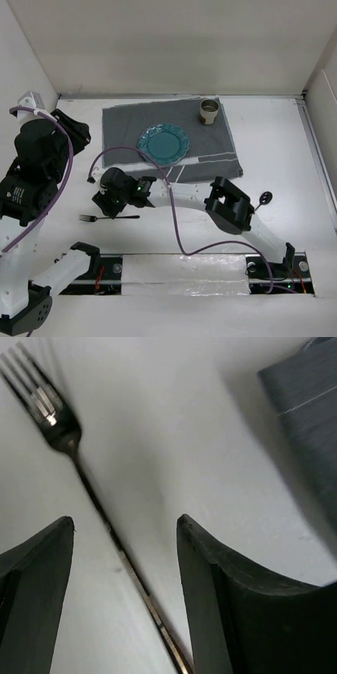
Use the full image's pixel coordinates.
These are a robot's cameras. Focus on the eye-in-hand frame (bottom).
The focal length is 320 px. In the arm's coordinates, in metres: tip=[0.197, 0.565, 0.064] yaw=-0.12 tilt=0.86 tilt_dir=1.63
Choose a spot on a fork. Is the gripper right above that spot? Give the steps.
Fork: pixel (59, 427)
Where the gripper would land: (135, 514)
Gap right in the picture ≈ -0.041 m
Gap up in the picture ≈ 0.048 m
Picture right, in the arm's axes = (cos(yaw), sin(yaw)) = (cos(-0.12), sin(-0.12)) = (0.993, -0.120)
Picture up, in the arm's axes = (-sin(yaw), cos(yaw)) = (0.120, 0.993)
Move = gap right * picture right + gap up * picture up = -0.041 * (0.993, -0.120) + 0.048 * (0.120, 0.993) = (-0.035, 0.053) m
Goal = tip + move = (0.197, 0.565) + (-0.035, 0.053) = (0.162, 0.618) m
Length of the move = sqrt((-0.035)^2 + 0.053^2) = 0.064 m
Lined up (within 0.02 m)? 0.064 >= 0.02, so no
